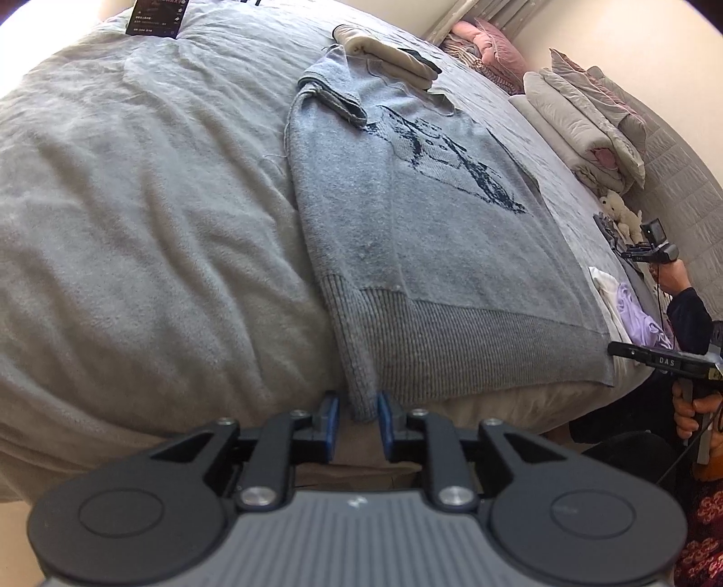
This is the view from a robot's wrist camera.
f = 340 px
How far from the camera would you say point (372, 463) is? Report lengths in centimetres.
16.3 cm, roughly.
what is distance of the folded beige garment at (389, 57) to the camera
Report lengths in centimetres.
Looks like 47.6 cm.
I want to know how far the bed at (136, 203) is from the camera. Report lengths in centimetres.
I'd say 13.1 cm.
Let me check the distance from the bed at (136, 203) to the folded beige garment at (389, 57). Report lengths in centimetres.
It comes to 56.6 cm.
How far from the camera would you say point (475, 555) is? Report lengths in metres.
Looks like 0.043 m.
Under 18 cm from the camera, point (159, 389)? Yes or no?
yes
